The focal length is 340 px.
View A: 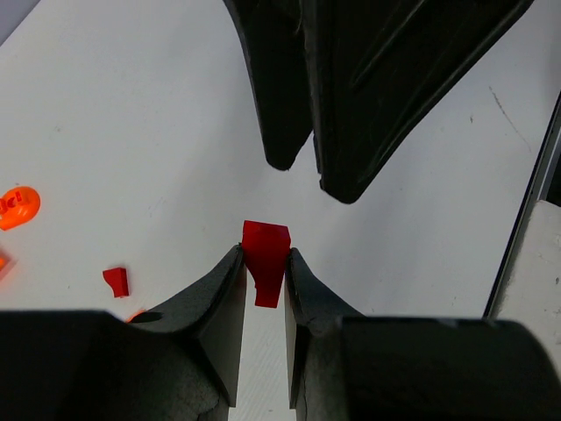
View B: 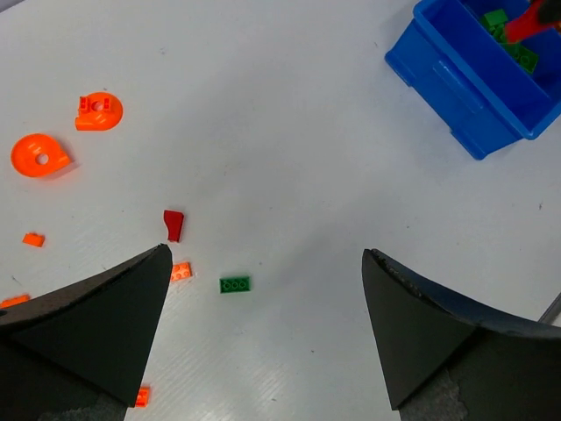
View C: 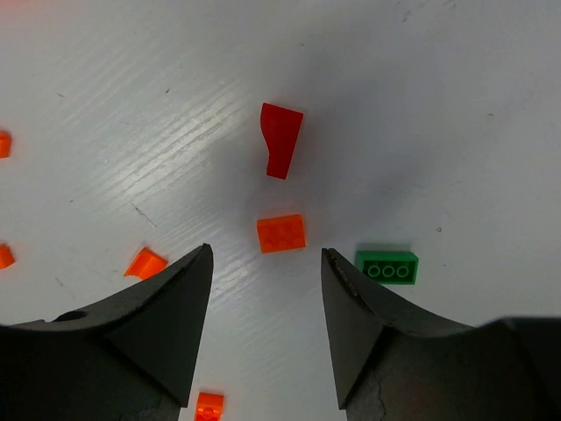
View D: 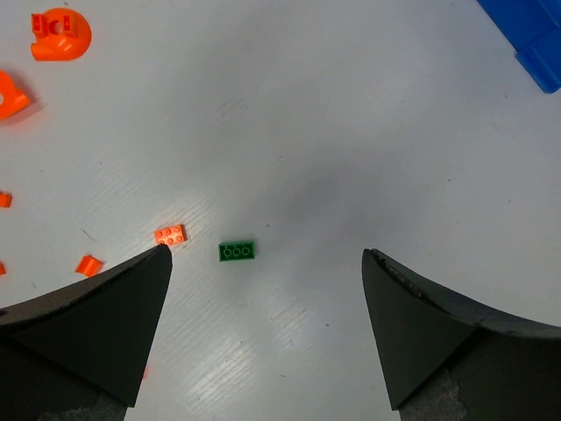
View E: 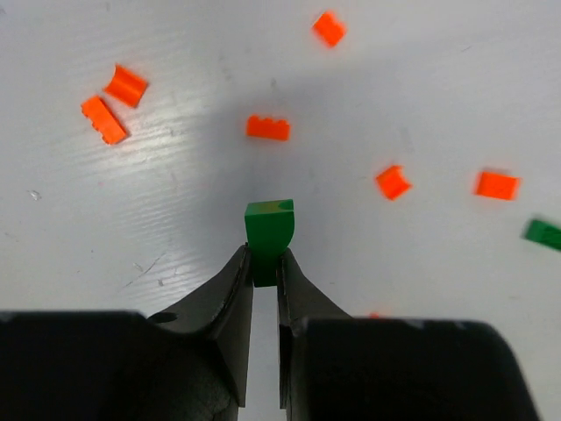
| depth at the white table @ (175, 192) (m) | 0.196 |
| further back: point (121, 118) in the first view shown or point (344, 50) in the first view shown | point (121, 118) in the first view shown |
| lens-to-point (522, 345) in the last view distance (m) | 0.269 |
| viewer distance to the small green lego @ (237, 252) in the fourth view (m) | 0.312 |
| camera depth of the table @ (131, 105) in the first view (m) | 0.438 |
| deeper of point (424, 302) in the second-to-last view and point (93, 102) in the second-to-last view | point (93, 102) in the second-to-last view |
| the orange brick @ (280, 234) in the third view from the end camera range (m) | 0.180 |
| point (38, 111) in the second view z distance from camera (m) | 0.378 |
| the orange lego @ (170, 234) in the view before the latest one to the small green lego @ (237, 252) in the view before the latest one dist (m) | 0.062 |
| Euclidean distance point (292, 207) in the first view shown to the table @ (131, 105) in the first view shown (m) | 0.245 |
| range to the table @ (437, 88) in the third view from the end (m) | 0.168 |
